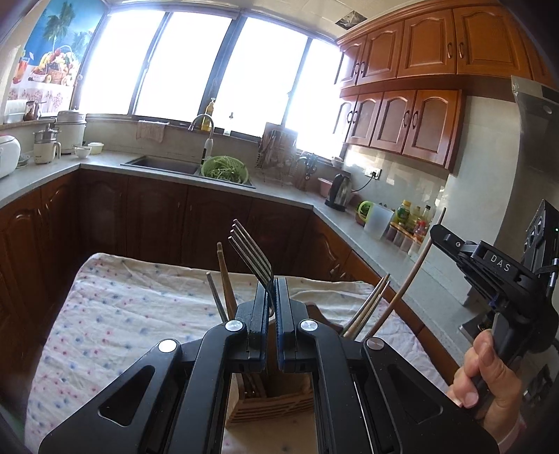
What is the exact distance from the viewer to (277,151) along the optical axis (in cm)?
144.3

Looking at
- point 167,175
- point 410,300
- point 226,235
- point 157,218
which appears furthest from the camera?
point 226,235

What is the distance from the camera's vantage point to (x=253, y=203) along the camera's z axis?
1182mm

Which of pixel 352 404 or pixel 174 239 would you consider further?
pixel 174 239

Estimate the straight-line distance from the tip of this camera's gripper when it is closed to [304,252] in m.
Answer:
1.16

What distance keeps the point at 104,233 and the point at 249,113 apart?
1414mm

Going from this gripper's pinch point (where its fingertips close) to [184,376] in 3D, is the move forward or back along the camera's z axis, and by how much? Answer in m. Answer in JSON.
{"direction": "back", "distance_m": 0.069}

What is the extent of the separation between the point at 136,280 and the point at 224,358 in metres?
0.41

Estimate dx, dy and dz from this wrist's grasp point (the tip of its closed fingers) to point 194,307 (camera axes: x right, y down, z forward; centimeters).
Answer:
(-14.3, 11.6, 24.7)

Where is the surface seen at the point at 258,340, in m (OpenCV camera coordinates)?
(-0.004, 0.042, 0.075)

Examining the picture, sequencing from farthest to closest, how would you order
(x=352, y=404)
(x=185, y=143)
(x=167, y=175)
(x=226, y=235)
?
(x=185, y=143) > (x=226, y=235) > (x=167, y=175) > (x=352, y=404)

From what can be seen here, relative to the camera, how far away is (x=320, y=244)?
111.4 centimetres

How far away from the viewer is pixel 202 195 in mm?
1097

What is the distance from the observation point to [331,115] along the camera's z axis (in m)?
1.66

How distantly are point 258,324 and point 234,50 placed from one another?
203.1 centimetres

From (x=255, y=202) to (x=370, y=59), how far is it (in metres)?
1.29

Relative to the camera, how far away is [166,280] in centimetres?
41.1

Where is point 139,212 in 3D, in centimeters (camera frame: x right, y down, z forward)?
(-71.7, -9.2, 104.8)

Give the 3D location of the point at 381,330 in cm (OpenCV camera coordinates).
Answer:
(28.3, 25.4, 44.6)

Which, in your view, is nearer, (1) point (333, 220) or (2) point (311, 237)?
(1) point (333, 220)

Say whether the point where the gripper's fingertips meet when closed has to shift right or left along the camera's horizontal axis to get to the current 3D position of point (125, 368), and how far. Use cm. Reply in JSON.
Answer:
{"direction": "left", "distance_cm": 20.6}

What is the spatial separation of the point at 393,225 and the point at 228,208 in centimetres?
91.4

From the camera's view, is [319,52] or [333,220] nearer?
[333,220]

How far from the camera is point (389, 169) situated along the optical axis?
1.36 metres

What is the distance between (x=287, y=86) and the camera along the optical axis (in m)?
1.58

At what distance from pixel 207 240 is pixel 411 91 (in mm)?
1486

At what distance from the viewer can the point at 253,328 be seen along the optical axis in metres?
0.08
